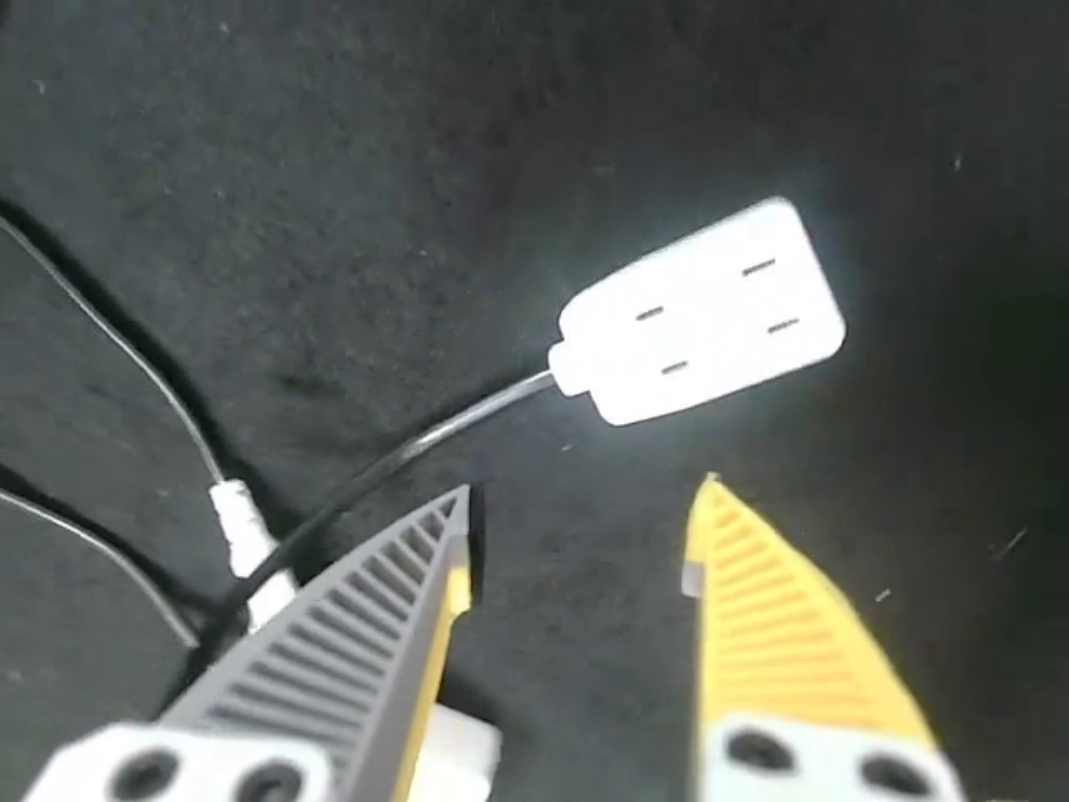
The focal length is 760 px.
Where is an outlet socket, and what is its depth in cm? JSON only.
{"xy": [702, 319], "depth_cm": 14.3}
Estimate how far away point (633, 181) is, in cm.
16.1
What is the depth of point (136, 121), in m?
0.177
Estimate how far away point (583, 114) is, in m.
0.160
